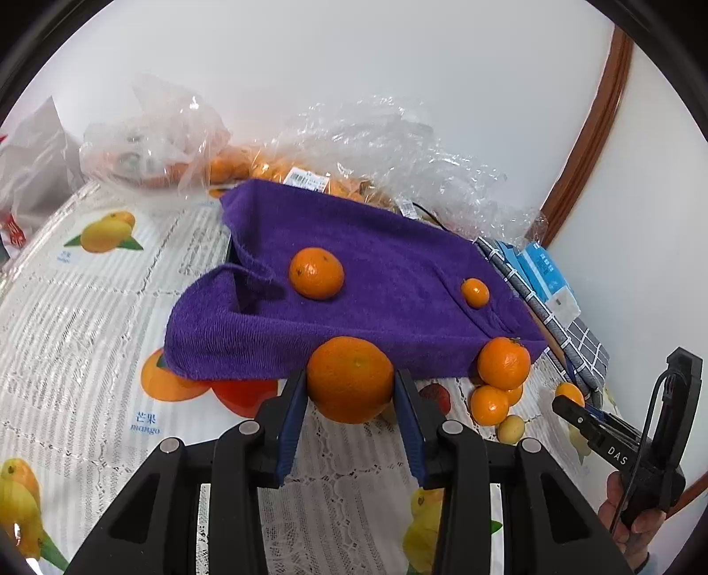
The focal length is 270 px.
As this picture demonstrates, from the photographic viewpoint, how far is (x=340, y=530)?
9.9 cm

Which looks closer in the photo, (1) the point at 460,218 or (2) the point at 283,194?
(2) the point at 283,194

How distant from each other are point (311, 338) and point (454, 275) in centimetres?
25.1

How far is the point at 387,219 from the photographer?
1.076 feet

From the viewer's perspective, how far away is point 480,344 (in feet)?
0.630

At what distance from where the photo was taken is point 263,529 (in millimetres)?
88

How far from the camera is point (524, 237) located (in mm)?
511

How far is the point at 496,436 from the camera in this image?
0.176 m

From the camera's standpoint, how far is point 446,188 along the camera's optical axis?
45.8 cm

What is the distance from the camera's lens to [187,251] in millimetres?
195

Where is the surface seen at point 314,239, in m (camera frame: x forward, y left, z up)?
(0.272, 0.036, 0.069)

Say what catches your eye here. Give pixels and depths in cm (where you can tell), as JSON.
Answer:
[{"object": "purple towel", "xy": [354, 309], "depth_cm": 21.7}, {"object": "fruit-print tablecloth", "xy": [88, 309]}]

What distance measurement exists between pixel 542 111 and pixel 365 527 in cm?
76.8

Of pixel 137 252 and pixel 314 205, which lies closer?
pixel 137 252

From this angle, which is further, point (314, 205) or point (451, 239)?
point (451, 239)

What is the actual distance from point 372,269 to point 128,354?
0.226 metres

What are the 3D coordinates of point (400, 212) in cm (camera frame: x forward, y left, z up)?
(37.4, -7.3, 13.7)

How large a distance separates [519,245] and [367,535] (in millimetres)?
592
